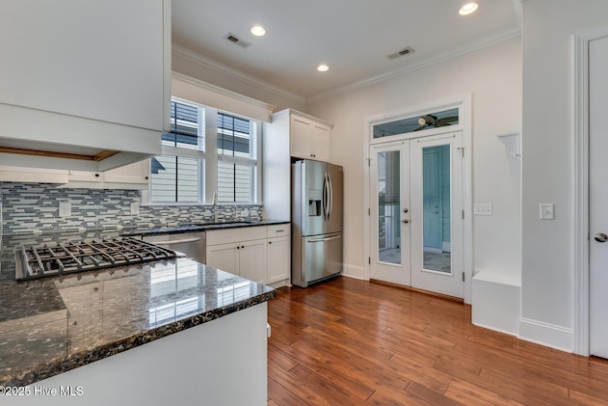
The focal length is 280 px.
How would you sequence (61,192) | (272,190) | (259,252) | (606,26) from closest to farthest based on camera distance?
1. (606,26)
2. (61,192)
3. (259,252)
4. (272,190)

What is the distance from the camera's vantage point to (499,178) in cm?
303

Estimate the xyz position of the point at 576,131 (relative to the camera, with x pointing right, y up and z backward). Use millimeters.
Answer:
(2056, 537, -2155)

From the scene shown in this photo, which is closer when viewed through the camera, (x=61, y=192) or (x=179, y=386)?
(x=179, y=386)

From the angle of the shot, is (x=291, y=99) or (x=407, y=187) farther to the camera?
(x=291, y=99)

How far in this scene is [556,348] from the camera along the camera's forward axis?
220cm

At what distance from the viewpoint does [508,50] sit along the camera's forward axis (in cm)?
300

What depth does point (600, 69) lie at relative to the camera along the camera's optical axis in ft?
6.91

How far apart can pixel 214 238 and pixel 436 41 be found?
3260 millimetres

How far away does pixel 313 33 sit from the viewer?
9.83ft

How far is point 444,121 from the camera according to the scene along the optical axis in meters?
3.49

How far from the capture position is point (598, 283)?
2.09m

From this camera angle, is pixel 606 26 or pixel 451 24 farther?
pixel 451 24

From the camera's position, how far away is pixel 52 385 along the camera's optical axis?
0.56 m

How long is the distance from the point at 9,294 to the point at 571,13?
3.69 metres

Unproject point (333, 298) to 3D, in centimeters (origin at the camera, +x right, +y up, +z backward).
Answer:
(35, -113, -336)

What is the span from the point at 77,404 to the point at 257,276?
2.87 metres

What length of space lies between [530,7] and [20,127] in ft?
11.0

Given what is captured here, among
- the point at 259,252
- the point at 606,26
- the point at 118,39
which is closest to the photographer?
the point at 118,39

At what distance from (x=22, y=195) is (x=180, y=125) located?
5.34 feet

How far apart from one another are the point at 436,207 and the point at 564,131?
151 cm

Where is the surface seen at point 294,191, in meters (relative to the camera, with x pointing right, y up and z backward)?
(-0.13, 0.16, -3.90)

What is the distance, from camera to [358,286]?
3835 mm
